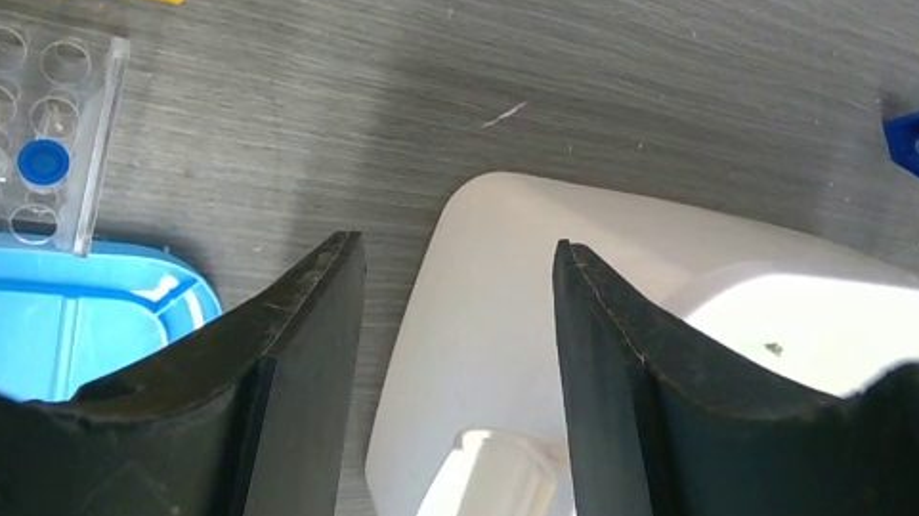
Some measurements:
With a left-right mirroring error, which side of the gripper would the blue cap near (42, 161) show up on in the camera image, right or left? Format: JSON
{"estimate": "right"}
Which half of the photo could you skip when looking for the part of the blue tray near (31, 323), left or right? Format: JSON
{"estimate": "right"}
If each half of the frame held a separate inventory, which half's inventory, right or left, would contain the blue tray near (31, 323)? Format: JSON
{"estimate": "left"}
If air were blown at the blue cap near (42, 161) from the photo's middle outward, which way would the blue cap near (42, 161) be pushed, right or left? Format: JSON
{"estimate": "left"}
